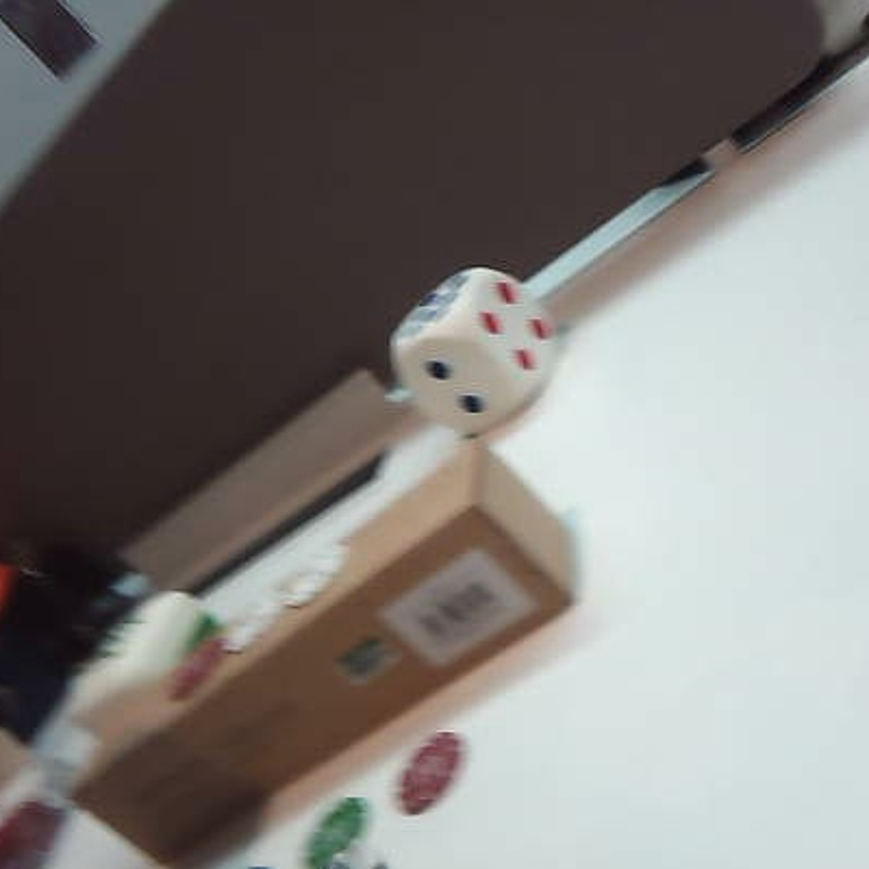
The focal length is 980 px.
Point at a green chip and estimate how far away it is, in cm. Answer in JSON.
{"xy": [342, 826], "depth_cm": 43.8}
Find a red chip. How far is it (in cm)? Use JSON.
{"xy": [433, 765], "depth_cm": 42.1}
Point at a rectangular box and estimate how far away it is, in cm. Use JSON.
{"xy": [463, 565], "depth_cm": 42.8}
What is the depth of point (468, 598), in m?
0.44
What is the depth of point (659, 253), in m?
0.68
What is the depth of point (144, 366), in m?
0.89
